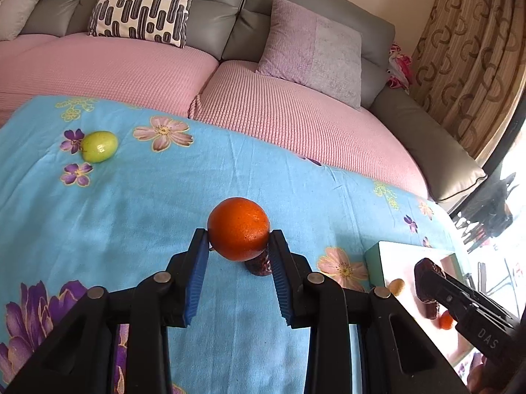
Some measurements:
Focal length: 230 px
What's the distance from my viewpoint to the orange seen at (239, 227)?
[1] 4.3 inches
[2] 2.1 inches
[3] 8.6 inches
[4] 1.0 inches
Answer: [1]
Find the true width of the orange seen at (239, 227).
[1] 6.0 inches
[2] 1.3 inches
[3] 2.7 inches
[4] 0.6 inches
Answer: [2]
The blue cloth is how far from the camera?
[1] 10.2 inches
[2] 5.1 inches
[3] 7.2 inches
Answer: [3]
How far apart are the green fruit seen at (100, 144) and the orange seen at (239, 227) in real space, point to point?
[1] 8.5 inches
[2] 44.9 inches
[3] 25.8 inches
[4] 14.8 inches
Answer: [1]
